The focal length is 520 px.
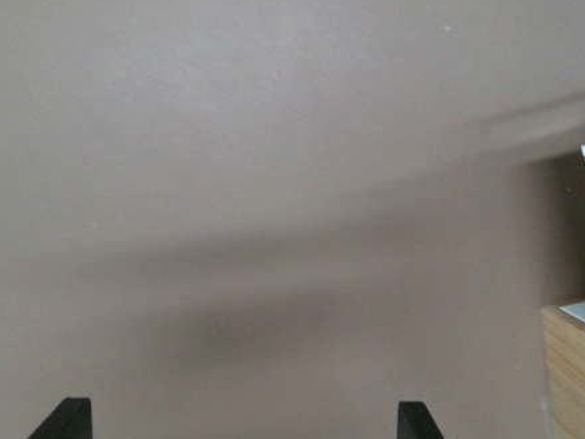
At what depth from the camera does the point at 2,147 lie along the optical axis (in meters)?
0.47

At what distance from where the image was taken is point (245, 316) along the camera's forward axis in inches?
20.31

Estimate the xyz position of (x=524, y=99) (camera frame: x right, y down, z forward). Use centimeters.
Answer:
(22.4, -11.6, 50.3)

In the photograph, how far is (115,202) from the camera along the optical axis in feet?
1.59

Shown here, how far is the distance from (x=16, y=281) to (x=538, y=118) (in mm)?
530

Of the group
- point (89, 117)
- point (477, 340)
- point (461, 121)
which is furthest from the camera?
point (477, 340)

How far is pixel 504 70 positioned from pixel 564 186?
132 millimetres

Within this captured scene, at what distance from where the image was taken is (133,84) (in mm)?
469

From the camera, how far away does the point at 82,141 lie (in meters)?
0.47

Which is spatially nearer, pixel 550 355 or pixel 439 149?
pixel 439 149

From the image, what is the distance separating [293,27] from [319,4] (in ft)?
0.10

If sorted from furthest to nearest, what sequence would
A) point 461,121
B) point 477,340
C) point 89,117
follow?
point 477,340 > point 461,121 > point 89,117

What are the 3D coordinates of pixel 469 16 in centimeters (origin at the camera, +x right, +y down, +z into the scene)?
(16.5, -19.0, 48.5)

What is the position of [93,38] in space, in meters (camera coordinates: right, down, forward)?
(-0.180, -0.163, 0.459)

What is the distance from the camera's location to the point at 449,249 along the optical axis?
20.58 inches

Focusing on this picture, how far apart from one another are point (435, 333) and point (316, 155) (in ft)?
0.73

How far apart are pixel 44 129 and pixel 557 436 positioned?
610 mm

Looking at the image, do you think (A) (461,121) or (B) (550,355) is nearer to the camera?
(A) (461,121)

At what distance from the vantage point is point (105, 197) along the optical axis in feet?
1.59

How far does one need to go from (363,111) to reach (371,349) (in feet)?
0.79

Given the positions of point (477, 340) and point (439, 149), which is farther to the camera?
point (477, 340)

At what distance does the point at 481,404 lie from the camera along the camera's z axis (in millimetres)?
556

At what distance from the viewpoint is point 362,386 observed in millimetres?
540
